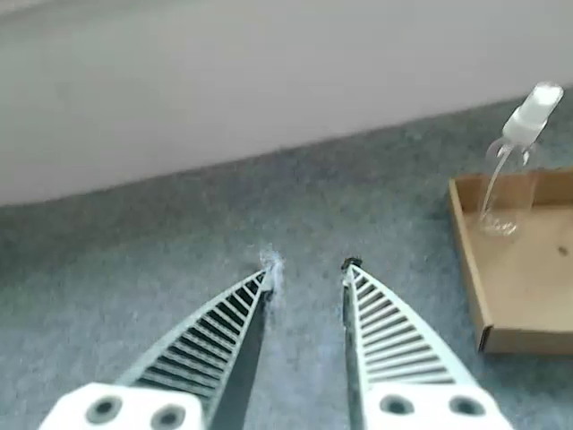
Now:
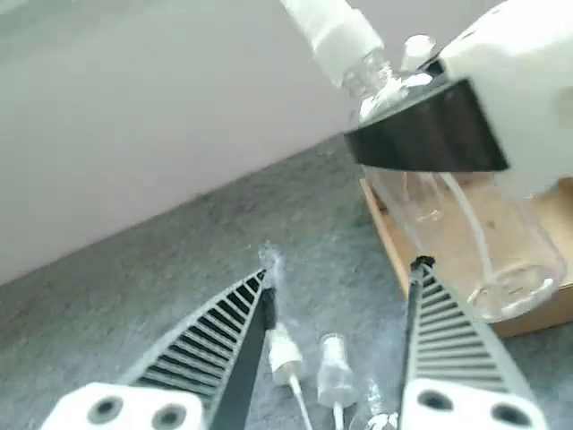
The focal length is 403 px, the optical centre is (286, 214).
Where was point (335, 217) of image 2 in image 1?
[413, 204]
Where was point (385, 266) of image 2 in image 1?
[454, 263]
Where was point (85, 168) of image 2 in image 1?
[191, 107]
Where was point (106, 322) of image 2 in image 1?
[198, 251]
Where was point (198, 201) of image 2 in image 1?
[282, 154]
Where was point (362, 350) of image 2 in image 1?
hidden
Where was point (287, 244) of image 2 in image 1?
[364, 219]
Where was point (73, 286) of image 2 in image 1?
[166, 209]
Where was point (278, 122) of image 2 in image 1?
[374, 95]
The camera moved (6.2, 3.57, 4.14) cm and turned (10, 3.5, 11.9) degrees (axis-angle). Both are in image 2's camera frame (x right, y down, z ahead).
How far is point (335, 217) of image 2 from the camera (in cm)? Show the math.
Same point in image 1: (413, 204)
Lens distortion: small
Corrected for the turn = (413, 204) rotated by (-10, -3.5, -11.9) degrees = (390, 251)
Shift in x = 390 − 335 = 55 px
Pixels from centre = 390 − 286 = 104 px
Depth = (focal length × move right − pixels from centre × move ahead) ÷ shift = (403 × 6.2 − 104 × 4.14) ÷ 55 = (2498.6 − 430.56) ÷ 55 = 2068.04 ÷ 55 = 37.6 cm
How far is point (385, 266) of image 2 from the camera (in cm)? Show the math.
Same point in image 1: (454, 263)
Lens distortion: small
Corrected for the turn = (454, 263) rotated by (-10, -3.5, -11.9) degrees = (444, 300)
Shift in x = 444 − 385 = 59 px
Pixels from centre = 444 − 286 = 158 px
Depth = (focal length × move right − pixels from centre × move ahead) ÷ shift = (403 × 6.2 − 158 × 4.14) ÷ 59 = (2498.6 − 654.12) ÷ 59 = 1844.48 ÷ 59 = 31.3 cm
